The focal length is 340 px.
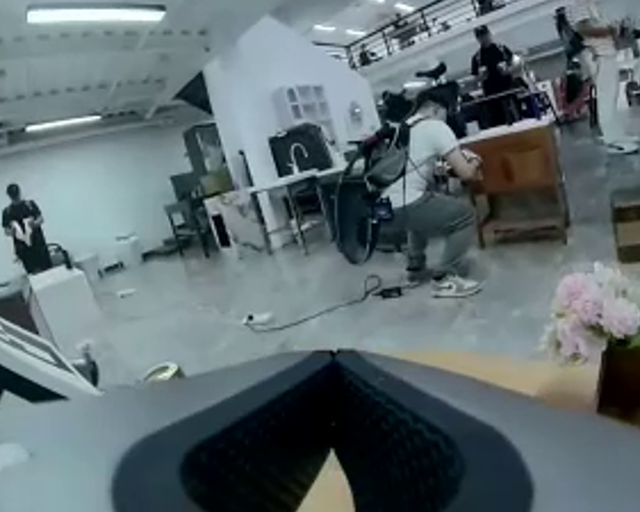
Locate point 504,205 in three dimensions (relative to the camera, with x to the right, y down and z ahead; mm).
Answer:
(1290, -316, 2207)

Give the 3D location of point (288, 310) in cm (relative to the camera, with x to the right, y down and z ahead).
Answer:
(-20.2, 35.1, 222.4)

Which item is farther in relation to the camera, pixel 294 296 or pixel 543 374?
pixel 294 296

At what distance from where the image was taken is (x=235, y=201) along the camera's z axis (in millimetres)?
3963

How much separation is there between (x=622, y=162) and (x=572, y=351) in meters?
2.542

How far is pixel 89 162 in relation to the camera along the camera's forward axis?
4.527 meters

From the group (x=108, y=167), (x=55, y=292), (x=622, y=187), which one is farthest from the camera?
(x=108, y=167)

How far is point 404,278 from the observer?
2148 millimetres

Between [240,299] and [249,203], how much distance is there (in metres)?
1.661

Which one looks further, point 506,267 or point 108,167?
point 108,167

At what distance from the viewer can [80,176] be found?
4495mm

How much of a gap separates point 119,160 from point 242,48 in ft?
8.324

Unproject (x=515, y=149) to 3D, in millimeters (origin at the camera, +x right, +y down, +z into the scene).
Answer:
(1131, -582, 1737)

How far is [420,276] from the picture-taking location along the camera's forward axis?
207.3 cm

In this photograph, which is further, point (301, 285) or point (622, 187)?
point (301, 285)

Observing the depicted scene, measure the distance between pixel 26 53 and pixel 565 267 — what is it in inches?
182.13

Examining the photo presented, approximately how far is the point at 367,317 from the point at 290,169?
7.711ft

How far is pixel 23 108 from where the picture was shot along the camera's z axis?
3549 mm

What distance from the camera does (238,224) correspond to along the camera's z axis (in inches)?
158.47

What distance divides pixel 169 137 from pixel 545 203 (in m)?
5.078

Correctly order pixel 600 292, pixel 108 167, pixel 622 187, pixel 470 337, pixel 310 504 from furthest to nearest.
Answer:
pixel 108 167, pixel 622 187, pixel 470 337, pixel 310 504, pixel 600 292

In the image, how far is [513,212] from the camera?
2172 millimetres

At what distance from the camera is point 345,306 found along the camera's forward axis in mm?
2053
